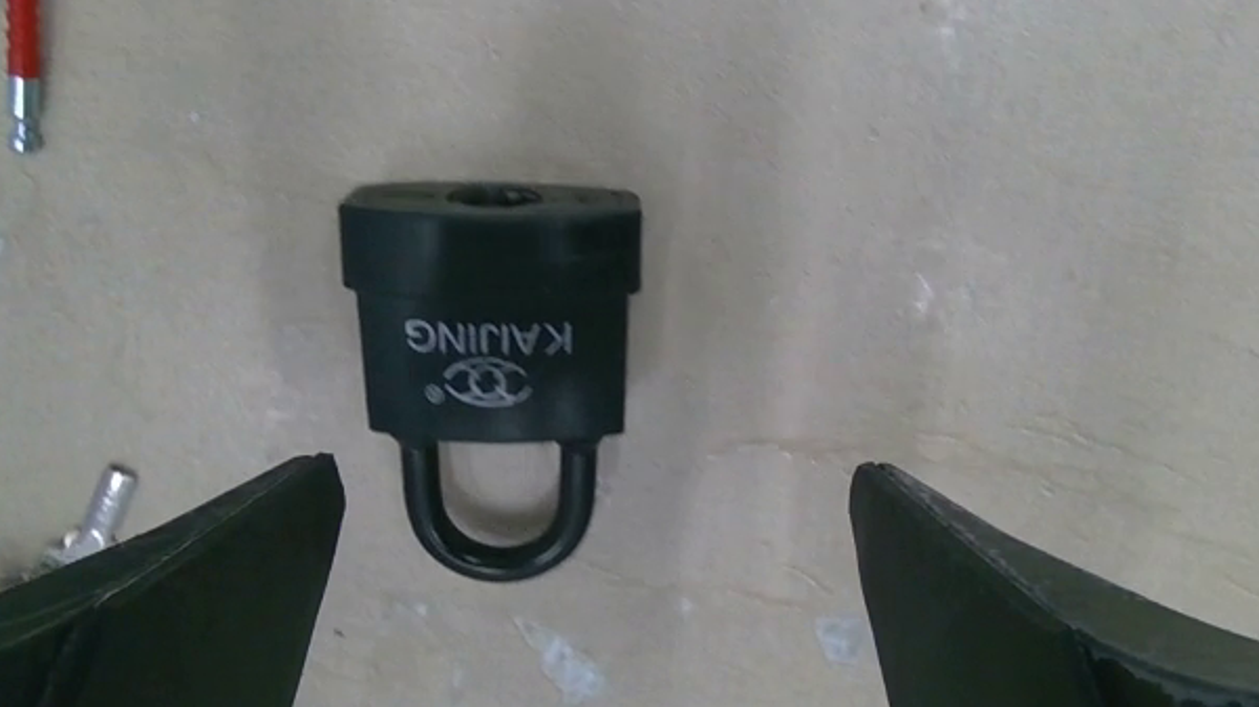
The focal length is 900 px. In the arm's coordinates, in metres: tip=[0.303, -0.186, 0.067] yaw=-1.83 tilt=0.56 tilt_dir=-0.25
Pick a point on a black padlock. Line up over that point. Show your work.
Black padlock: pixel (487, 265)
Going straight down, the gripper lands at: (601, 413)
Error right in the picture ≈ -0.021 m
Error up in the picture ≈ 0.031 m
Picture right, in the arm's axes = (cos(yaw), sin(yaw)) = (cos(-1.83), sin(-1.83)) = (-0.256, -0.967)
Picture up, in the arm's axes = (-sin(yaw), cos(yaw)) = (0.967, -0.256)
Move = error right × picture right + error up × picture up = -0.021 × (-0.256, -0.967) + 0.031 × (0.967, -0.256) = (0.035, 0.012) m
Goal = tip + move = (0.303, -0.186) + (0.035, 0.012) = (0.338, -0.174) m
Distance to move = √(0.035² + 0.012²) = 0.037 m
Lined up before the move (within 0.02 m)? 0.037 ≥ 0.02, so no
